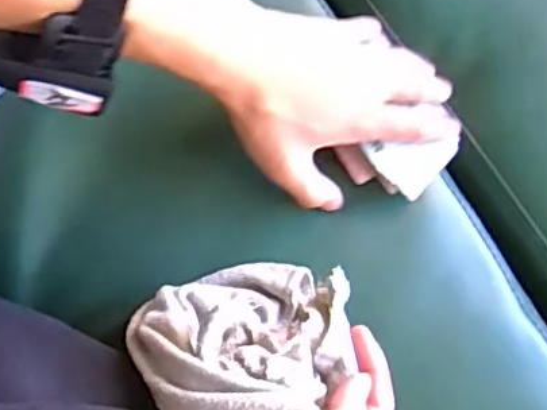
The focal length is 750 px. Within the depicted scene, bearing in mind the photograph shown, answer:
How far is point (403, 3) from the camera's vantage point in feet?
1.62

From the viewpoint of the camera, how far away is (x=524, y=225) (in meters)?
0.46

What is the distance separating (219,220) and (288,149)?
8.6 centimetres

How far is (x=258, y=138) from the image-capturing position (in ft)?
1.31

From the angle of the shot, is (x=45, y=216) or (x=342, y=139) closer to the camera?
(x=342, y=139)

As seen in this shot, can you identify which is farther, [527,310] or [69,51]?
[527,310]

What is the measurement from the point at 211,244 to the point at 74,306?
0.292ft

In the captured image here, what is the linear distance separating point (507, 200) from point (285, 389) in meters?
0.20

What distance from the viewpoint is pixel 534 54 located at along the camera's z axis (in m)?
0.48

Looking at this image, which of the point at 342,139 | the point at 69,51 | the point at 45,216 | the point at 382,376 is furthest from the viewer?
the point at 45,216

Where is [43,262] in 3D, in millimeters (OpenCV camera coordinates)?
(-139, 35, 464)

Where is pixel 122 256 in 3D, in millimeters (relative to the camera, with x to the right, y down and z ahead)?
(-93, 32, 468)

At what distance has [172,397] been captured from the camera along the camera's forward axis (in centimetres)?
35.5

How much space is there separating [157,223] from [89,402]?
5.44 inches

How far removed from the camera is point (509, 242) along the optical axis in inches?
18.44

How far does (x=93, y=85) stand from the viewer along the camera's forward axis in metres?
0.38

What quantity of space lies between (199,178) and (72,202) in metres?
0.08

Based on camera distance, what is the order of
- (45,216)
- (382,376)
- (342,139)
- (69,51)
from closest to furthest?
(69,51) → (382,376) → (342,139) → (45,216)

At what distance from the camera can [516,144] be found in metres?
0.47

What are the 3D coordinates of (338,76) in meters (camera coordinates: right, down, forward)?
(0.036, -0.072, 0.421)

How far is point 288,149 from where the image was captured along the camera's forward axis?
40.5 cm

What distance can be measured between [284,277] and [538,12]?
0.24 meters

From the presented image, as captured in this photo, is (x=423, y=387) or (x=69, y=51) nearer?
(x=69, y=51)
